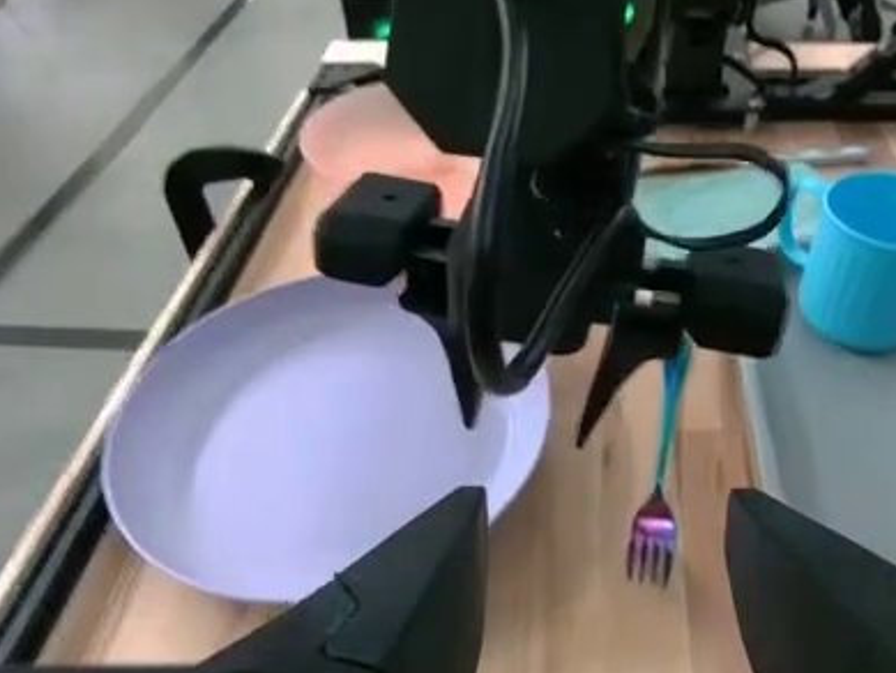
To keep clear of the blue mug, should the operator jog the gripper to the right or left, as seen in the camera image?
left
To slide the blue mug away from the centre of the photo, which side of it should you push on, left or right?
left
